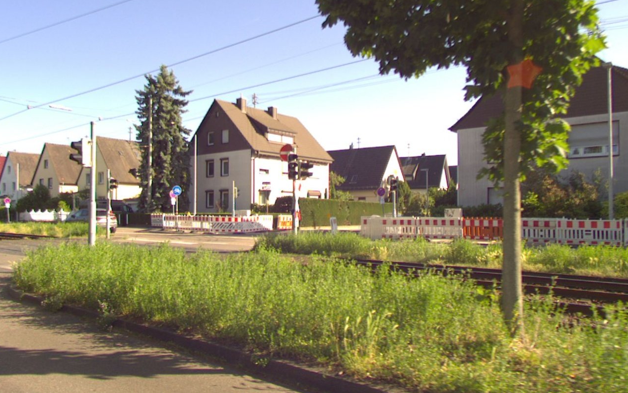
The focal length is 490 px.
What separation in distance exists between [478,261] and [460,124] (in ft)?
63.1

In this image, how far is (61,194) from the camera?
64064 millimetres

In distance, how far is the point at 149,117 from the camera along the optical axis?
141ft

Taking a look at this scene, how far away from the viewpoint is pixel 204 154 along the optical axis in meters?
45.6

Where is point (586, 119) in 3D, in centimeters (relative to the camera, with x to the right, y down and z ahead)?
(1412, -388, 2678)

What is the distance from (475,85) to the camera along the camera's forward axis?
4916 mm

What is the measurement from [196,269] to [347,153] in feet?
200

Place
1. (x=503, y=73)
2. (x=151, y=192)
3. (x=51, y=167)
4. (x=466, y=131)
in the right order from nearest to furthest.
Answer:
(x=503, y=73)
(x=466, y=131)
(x=151, y=192)
(x=51, y=167)

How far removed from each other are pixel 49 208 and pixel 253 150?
106 ft

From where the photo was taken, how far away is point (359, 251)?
1512 cm

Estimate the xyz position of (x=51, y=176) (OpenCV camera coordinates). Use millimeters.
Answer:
(-36369, -2618, 65449)

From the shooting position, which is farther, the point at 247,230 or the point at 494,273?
the point at 247,230

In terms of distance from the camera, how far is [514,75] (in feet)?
14.6

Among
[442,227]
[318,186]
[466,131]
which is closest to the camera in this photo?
[442,227]

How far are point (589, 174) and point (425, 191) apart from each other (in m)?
53.3

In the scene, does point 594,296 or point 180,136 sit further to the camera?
point 180,136

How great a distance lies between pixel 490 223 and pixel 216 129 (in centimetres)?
2920

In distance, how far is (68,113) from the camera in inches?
1421

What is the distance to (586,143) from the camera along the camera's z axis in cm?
2686

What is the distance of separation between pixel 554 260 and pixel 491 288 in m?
3.04

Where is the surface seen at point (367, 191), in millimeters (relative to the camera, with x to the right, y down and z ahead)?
(6461, -592, 61183)

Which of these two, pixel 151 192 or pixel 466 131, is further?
pixel 151 192

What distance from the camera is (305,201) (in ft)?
127
